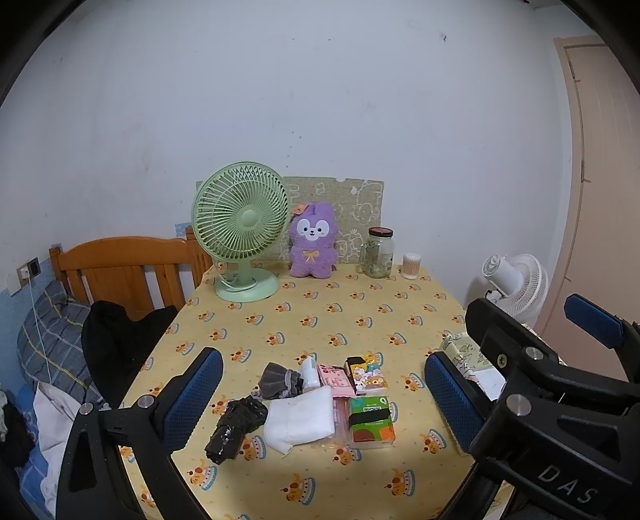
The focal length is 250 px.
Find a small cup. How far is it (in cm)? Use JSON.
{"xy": [410, 269], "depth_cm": 72.6}
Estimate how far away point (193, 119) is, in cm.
57.4
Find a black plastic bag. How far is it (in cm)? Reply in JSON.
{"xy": [245, 414], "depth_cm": 26.9}
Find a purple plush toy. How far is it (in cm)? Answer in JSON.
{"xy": [312, 230], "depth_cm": 68.7}
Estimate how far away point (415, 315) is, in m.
0.54
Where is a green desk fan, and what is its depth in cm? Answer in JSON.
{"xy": [241, 206], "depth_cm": 45.3}
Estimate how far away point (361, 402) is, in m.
0.30
